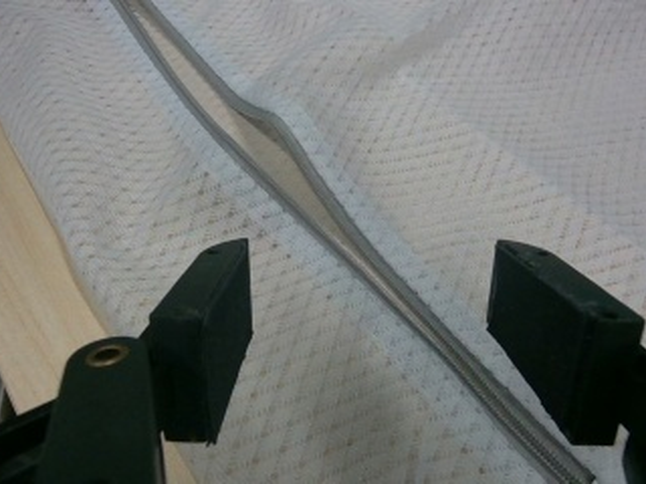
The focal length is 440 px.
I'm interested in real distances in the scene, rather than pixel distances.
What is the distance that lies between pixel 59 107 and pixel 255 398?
15.9 cm

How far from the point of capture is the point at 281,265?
15.7 centimetres

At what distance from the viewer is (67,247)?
0.164 m

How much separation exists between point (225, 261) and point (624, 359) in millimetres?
72

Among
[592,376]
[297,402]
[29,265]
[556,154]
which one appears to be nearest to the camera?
[592,376]

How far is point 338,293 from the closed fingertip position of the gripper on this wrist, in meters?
0.040

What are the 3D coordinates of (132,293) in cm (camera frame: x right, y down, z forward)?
(-6.6, 1.8, 15.3)

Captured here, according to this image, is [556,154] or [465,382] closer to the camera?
[465,382]

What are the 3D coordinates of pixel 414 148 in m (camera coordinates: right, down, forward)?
(0.039, -0.039, 0.183)

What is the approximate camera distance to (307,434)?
5.10 inches

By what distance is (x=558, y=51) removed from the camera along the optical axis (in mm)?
215

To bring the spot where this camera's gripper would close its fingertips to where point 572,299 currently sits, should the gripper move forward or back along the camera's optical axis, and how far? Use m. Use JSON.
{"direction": "back", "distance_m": 0.040}

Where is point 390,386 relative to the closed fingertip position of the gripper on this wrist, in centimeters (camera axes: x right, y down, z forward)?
(1.0, 3.6, 2.3)

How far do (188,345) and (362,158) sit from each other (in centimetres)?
12.7

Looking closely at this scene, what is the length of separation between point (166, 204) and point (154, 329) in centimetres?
11.1

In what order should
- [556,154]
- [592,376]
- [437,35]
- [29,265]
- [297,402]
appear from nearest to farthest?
[592,376] → [297,402] → [29,265] → [556,154] → [437,35]

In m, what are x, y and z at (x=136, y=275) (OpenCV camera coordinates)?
(-0.066, 0.012, 0.157)

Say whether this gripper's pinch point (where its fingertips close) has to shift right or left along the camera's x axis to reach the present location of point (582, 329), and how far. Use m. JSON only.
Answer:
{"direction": "right", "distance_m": 0.030}

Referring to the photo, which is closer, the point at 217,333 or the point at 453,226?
the point at 217,333

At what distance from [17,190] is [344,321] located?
0.474ft

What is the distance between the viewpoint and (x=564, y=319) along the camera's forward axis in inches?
2.90

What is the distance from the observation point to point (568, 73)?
0.209 meters

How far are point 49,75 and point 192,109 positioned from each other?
2.96 inches

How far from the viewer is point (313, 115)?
177 millimetres

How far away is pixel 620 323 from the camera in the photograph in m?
0.066

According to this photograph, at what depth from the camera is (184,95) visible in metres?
0.202

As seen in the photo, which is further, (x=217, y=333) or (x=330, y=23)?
(x=330, y=23)
